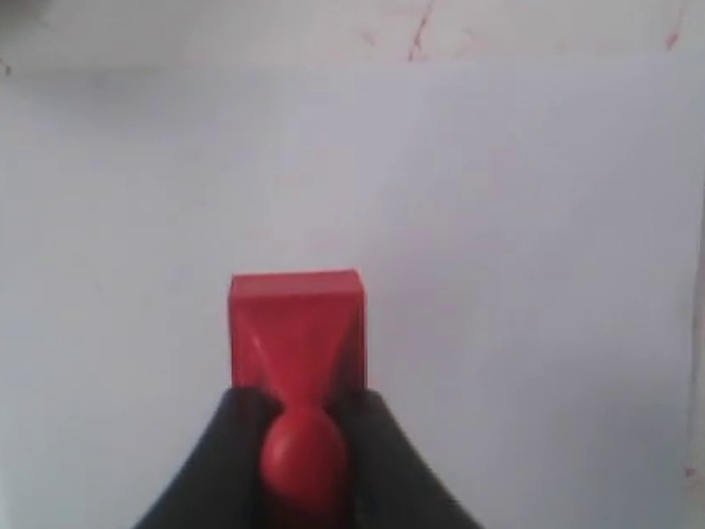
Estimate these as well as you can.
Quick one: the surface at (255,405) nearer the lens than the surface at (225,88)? yes
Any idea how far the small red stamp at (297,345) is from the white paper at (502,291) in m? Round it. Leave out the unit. 0.07
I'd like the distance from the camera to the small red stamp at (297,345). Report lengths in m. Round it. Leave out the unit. 0.11
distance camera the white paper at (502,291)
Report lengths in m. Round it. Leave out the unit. 0.17
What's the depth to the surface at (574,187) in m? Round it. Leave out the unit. 0.17
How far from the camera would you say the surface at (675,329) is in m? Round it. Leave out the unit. 0.17
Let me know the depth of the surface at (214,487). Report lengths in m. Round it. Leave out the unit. 0.09
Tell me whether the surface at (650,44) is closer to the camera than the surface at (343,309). no
